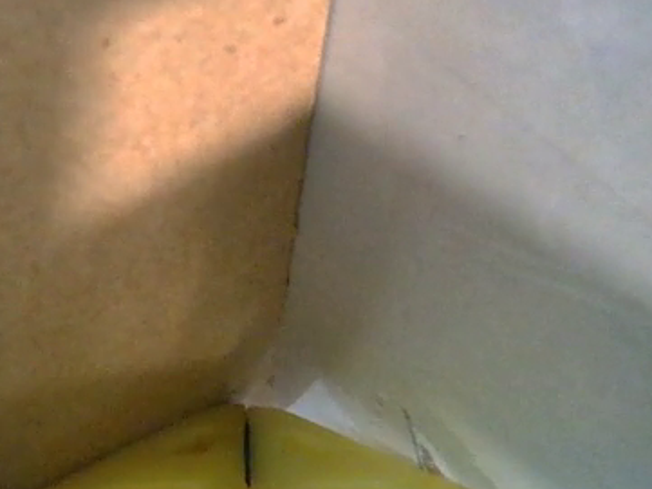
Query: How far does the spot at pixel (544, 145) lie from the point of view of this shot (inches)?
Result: 1.7 in
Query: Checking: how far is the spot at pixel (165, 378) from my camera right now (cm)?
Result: 7.8 cm
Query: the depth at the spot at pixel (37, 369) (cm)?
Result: 6.2 cm
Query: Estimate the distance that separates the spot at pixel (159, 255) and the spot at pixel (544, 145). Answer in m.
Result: 0.035 m
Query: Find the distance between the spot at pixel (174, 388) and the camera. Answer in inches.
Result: 3.2 in
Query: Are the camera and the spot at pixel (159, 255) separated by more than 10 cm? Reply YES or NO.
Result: NO
